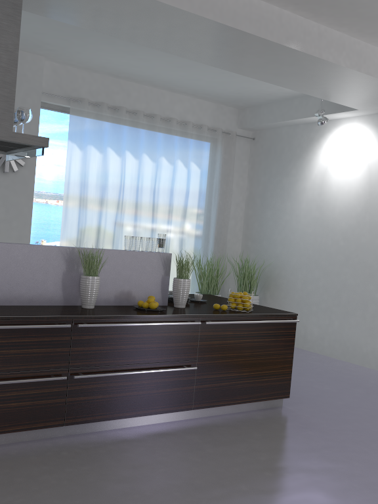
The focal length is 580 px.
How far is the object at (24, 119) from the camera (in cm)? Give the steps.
Endpoints: (23, 108), (23, 133)
True span: about 19.0 cm
Span in the image = 133 - 108 = 25 px
Depth = focal length * true span / span in the image = 580 * 19.0 / 25 = 440.8 cm
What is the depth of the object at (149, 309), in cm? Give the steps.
Endpoints: (134, 308), (165, 309)
True span: about 24.9 cm
Span in the image = sqrt((165 - 134)^2 + (309 - 308)^2) = 31 px
Depth = focal length * true span / span in the image = 580 * 24.9 / 31 = 465.9 cm
